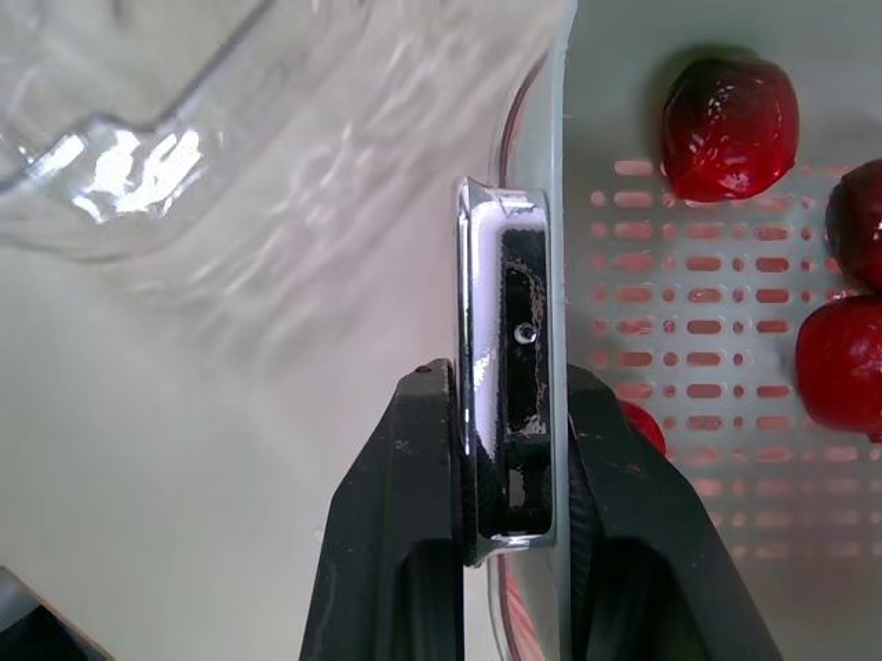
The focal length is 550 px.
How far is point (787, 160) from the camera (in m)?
0.126
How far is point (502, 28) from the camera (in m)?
0.174
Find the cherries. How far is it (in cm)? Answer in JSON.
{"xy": [731, 109], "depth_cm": 12.0}
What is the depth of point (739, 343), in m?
0.144
